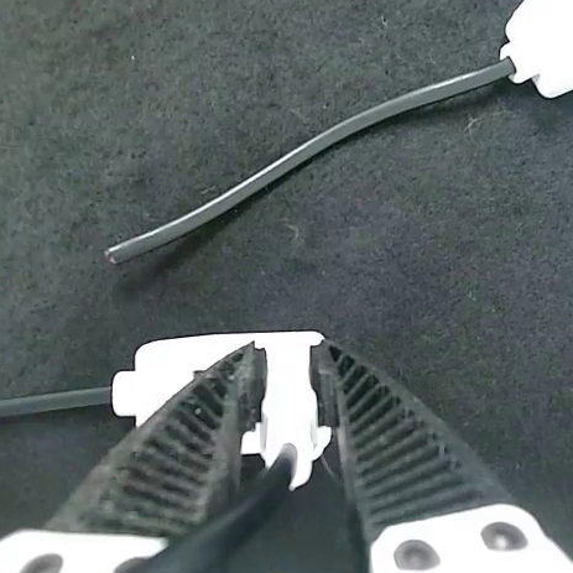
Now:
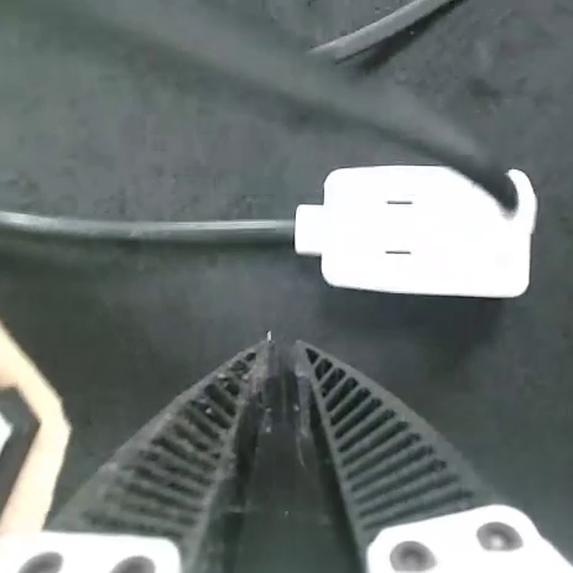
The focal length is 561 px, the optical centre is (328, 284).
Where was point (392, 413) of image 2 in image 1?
on the gripper
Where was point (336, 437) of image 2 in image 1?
on the gripper
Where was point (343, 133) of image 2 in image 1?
[168, 300]
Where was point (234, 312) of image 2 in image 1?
[50, 482]
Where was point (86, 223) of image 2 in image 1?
out of view
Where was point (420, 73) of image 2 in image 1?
[243, 246]
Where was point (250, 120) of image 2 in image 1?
[75, 287]
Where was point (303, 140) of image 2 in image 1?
[128, 307]
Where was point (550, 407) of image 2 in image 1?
hidden
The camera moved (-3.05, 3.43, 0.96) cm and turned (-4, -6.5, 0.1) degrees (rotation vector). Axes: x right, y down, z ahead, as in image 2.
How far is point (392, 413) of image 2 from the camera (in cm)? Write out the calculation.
Same point in image 1: it moves with the camera, so can't triangulate
Estimated depth ≈ 10.5 cm
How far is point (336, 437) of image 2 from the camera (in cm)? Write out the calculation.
Same point in image 1: it moves with the camera, so can't triangulate
Estimated depth ≈ 10.2 cm
